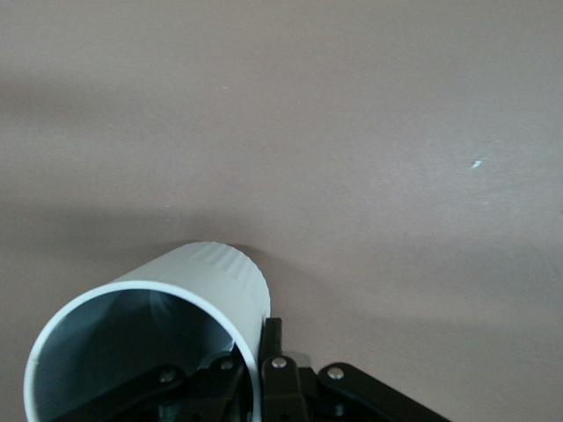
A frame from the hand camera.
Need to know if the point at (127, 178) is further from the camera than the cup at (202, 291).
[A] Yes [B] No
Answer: [A] Yes
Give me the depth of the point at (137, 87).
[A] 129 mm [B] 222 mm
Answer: [B] 222 mm
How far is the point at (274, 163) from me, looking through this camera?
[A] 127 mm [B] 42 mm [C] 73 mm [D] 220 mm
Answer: [D] 220 mm
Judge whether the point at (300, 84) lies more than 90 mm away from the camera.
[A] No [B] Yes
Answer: [B] Yes
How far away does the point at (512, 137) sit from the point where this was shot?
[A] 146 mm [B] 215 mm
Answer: [B] 215 mm
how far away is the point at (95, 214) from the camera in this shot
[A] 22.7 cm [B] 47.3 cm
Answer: [A] 22.7 cm
